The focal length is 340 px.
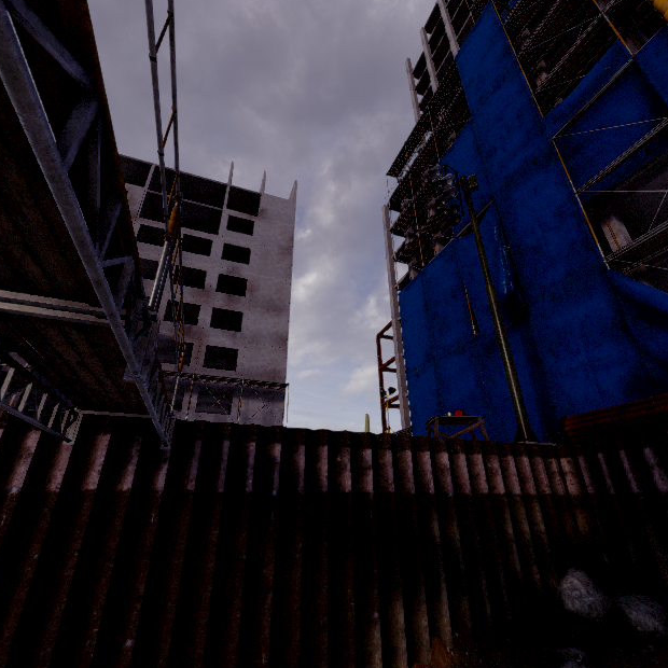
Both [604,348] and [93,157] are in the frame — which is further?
[604,348]

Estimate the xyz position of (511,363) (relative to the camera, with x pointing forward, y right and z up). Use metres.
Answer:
(11.24, 5.74, -0.97)

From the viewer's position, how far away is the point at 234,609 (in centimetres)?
553

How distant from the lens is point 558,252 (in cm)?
1711

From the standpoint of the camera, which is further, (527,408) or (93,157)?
(527,408)

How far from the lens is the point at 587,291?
50.7ft

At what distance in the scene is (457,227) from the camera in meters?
25.1

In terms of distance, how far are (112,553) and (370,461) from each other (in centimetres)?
475

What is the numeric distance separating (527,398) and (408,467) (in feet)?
41.7

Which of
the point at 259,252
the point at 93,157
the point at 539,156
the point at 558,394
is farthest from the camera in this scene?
the point at 259,252

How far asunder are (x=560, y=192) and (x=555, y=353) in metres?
8.20

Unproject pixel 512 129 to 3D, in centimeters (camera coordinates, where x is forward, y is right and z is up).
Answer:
(2143, 1094, 1253)

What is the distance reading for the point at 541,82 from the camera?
862 inches

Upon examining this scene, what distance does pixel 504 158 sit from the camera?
21.6 m

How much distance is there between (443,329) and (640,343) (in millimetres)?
12245

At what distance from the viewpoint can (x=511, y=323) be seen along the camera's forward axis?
18778 millimetres

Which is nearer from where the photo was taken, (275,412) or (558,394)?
(558,394)

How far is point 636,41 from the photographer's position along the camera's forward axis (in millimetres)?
16808

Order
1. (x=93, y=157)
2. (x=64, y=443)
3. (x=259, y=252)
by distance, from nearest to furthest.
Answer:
1. (x=93, y=157)
2. (x=64, y=443)
3. (x=259, y=252)

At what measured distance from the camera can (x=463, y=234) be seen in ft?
82.1

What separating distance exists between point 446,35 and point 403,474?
55.8 metres

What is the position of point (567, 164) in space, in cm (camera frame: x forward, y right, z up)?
(1787, 1193, 868)

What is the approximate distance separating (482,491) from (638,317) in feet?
35.6
